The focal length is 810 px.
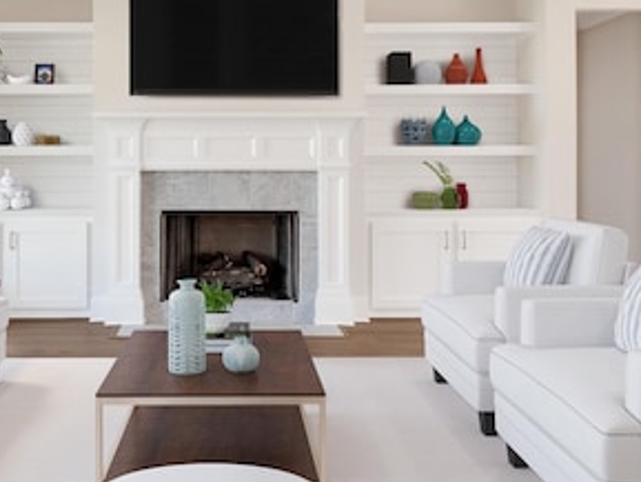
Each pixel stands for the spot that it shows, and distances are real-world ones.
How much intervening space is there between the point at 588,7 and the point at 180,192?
3.34 metres

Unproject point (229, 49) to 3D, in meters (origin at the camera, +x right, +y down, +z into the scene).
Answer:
(-0.66, -1.39, 5.78)

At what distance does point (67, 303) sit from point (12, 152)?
1.23 meters

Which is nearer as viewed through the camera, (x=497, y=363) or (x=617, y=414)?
(x=617, y=414)

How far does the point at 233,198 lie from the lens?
5.97 m

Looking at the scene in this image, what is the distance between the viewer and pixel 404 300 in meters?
6.33

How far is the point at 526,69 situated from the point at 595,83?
1.39 metres

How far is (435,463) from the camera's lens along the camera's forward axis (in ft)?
11.2

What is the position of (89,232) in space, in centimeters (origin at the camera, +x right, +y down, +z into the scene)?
(-173, -7, 596)

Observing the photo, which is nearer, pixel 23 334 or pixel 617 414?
pixel 617 414

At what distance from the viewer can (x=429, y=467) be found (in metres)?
3.37

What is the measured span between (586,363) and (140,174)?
3646 millimetres

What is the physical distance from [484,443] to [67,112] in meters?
4.23

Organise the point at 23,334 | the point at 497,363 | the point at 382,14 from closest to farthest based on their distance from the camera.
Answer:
1. the point at 497,363
2. the point at 23,334
3. the point at 382,14

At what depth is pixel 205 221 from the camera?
6.26 metres

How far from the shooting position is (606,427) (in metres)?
2.50

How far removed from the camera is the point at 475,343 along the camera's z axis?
375 centimetres

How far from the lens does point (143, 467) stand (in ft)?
8.86

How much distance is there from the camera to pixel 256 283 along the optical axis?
246 inches

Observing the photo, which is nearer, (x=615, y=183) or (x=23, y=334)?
(x=23, y=334)

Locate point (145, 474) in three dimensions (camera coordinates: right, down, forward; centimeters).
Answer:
(-45, 58, 209)

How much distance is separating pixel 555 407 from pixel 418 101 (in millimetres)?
4193

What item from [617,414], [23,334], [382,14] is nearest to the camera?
[617,414]
